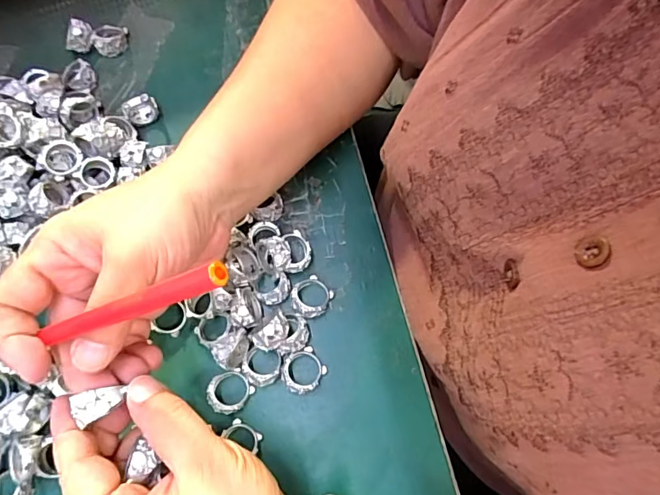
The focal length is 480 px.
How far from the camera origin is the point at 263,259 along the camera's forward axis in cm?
30.6

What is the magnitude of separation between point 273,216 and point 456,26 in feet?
0.520

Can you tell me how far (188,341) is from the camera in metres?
0.303

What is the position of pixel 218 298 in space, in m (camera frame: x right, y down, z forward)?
(-0.068, 0.031, 0.288)

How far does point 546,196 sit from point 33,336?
231 mm

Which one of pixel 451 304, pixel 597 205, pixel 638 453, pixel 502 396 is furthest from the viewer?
pixel 451 304

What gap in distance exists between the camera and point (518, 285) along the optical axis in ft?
0.670

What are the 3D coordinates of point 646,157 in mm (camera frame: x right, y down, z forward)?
(114, -32, 172)

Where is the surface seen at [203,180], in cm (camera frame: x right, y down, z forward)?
(-6.3, -3.3, 23.8)

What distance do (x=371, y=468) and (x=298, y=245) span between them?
0.472 ft

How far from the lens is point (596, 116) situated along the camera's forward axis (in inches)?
7.07

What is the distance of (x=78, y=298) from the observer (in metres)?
0.231

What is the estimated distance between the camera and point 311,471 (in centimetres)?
27.7

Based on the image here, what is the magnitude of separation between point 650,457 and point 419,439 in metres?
0.139

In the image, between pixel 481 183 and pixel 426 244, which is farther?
pixel 426 244

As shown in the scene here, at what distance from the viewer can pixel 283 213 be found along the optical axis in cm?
32.7

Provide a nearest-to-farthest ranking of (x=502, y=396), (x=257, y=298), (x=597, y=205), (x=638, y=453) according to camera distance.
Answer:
(x=638, y=453) < (x=597, y=205) < (x=502, y=396) < (x=257, y=298)

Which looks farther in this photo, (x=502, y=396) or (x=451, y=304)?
(x=451, y=304)

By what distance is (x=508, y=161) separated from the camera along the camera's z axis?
202mm

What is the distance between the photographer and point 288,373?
0.929 ft

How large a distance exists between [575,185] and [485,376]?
92mm

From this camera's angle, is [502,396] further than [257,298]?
No

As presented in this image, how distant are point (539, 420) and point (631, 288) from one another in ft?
0.207
